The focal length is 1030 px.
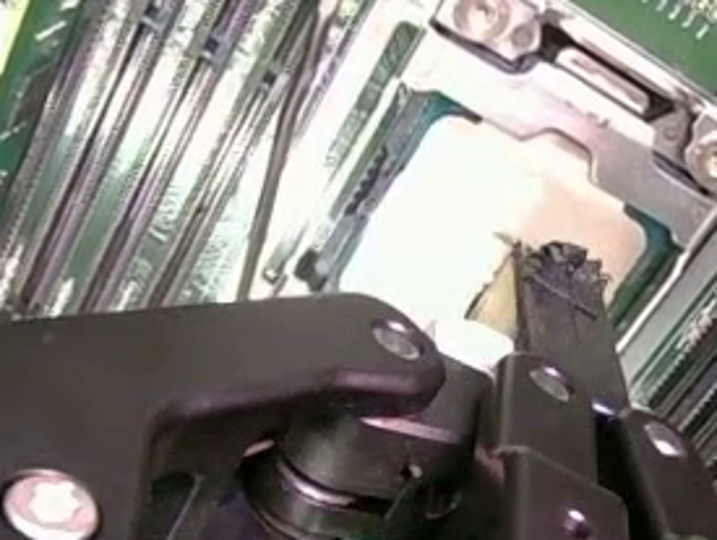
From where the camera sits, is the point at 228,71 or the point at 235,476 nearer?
the point at 235,476

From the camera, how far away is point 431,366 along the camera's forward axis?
0.372 feet

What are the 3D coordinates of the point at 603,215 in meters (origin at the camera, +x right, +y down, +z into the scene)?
(0.042, -0.009, 0.173)

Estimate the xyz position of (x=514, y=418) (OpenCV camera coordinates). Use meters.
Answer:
(0.017, 0.016, 0.108)

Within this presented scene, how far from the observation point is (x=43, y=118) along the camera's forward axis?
179 millimetres

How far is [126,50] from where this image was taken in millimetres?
173

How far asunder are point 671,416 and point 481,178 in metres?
0.063

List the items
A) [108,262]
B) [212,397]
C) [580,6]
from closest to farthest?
[212,397], [580,6], [108,262]

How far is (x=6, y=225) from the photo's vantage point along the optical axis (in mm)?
185

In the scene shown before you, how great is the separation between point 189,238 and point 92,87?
2.9 cm

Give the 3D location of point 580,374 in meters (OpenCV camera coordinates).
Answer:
(0.028, 0.013, 0.130)

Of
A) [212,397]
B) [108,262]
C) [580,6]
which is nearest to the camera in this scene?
[212,397]

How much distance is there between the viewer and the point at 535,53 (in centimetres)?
17.0

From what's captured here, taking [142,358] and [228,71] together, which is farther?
[228,71]

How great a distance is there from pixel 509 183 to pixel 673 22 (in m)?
0.037

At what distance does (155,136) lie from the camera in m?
0.179

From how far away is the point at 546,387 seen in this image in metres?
0.119

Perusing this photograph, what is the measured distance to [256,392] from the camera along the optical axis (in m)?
0.096

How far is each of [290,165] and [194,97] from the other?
1.9cm

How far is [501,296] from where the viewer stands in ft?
0.514

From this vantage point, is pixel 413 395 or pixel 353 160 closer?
pixel 413 395
